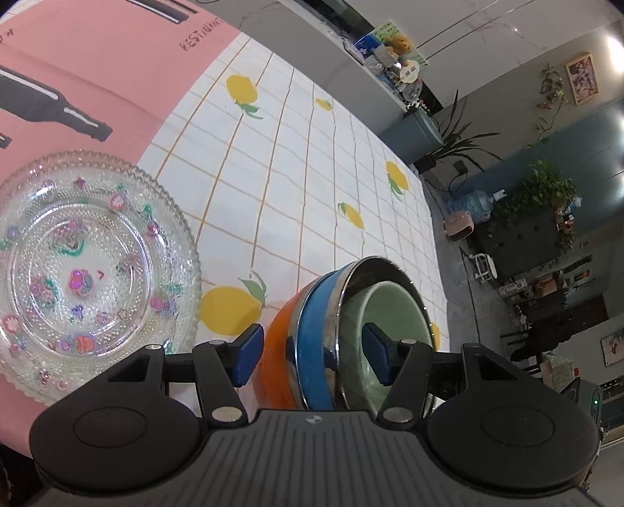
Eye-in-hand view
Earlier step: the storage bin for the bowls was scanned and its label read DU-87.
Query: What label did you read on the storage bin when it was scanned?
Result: DU-87
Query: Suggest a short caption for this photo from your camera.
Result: Gripper reaching for nested bowls
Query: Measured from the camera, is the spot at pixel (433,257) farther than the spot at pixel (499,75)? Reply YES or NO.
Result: NO
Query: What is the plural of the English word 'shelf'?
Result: The plural of 'shelf' is 'shelves'.
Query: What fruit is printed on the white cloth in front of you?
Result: Lemons
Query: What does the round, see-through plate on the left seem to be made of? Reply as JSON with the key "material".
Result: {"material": "glass"}
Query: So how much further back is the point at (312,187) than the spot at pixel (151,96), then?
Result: 0.115 metres
